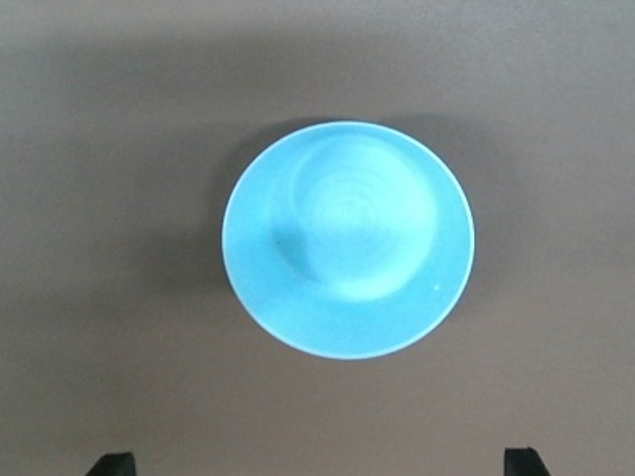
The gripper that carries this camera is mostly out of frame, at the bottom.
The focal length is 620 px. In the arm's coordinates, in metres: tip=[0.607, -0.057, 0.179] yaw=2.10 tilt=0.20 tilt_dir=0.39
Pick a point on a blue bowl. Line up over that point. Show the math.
Blue bowl: pixel (349, 221)
Going straight down, the gripper lands at: (348, 237)
Error right in the picture: about 0.001 m
Error up in the picture: about 0.010 m
Picture right, in the arm's axes = (cos(yaw), sin(yaw)) = (cos(2.10), sin(2.10)) = (-0.505, 0.863)
Picture up, in the arm's axes = (-sin(yaw), cos(yaw)) = (-0.863, -0.505)
Move = error right * picture right + error up * picture up = 0.001 * (-0.505, 0.863) + 0.010 * (-0.863, -0.505) = (-0.009, -0.004) m
Target = tip + move = (0.607, -0.057) + (-0.009, -0.004) = (0.598, -0.061) m
Length of the move = sqrt((-0.009)^2 + (-0.004)^2) = 0.010 m
Lined up before the move (within 0.02 m)? 0.010 < 0.02, so yes
